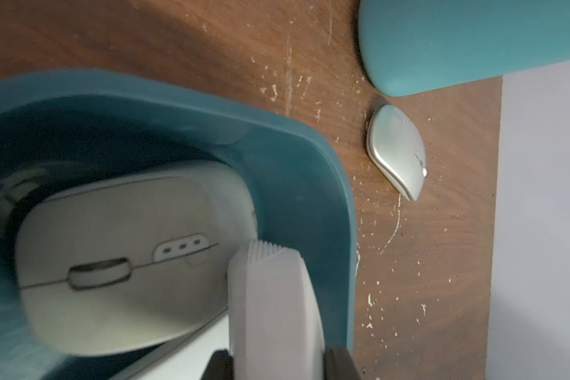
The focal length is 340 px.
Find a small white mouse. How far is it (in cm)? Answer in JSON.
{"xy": [127, 245], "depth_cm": 11.1}
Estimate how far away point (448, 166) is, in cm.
44.2
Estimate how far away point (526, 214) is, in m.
0.639
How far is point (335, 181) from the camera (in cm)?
15.1
